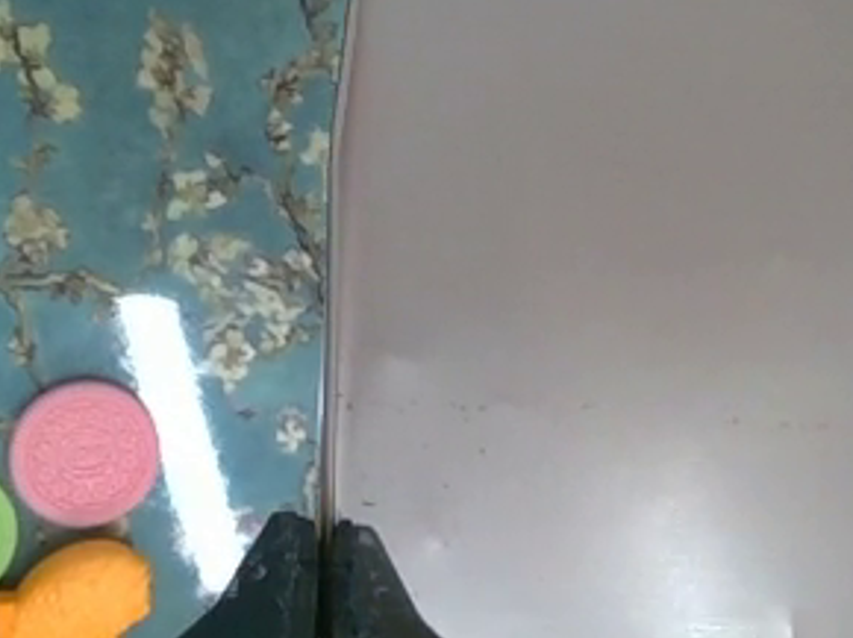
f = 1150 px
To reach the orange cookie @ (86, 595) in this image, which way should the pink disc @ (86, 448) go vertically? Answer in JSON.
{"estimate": "down"}
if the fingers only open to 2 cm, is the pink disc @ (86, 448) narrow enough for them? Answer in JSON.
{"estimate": false}
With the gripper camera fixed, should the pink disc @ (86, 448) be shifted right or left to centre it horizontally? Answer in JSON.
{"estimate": "right"}
